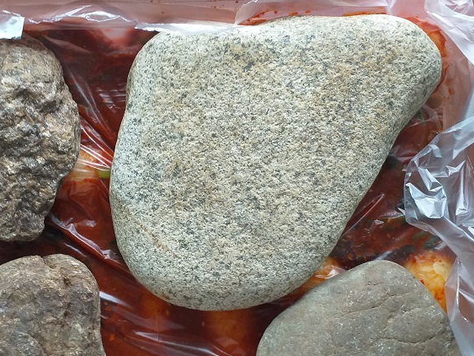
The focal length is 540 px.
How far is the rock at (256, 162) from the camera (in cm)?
33.6
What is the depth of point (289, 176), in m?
0.301
